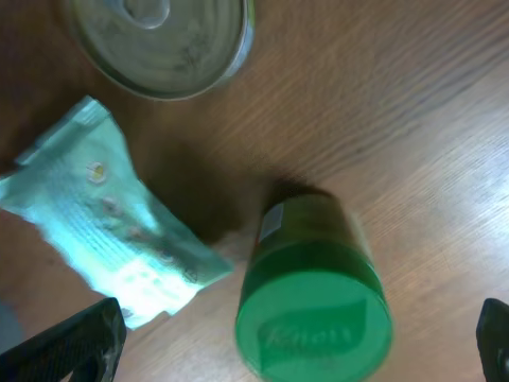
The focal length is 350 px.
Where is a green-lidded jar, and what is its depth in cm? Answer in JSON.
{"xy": [312, 302], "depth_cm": 13.6}
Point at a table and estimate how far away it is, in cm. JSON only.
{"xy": [476, 159], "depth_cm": 20.2}
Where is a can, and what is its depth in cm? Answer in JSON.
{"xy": [163, 38], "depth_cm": 14.9}
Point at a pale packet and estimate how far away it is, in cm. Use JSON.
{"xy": [106, 216], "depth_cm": 17.1}
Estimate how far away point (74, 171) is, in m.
0.17
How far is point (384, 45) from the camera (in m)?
0.18
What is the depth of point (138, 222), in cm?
18.6
